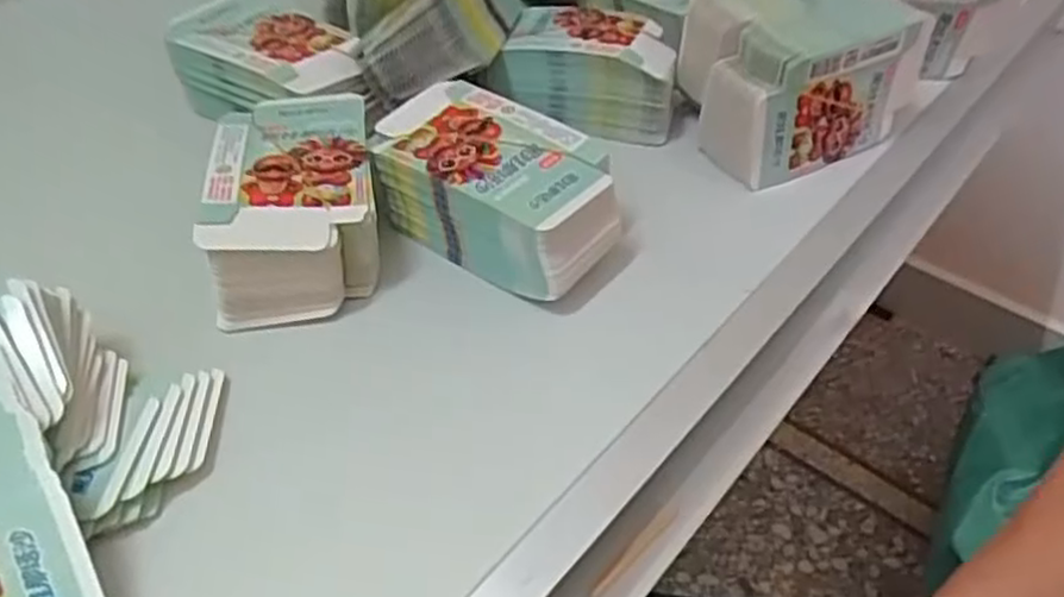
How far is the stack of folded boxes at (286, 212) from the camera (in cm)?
46.6
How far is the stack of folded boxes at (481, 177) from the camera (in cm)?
47.8
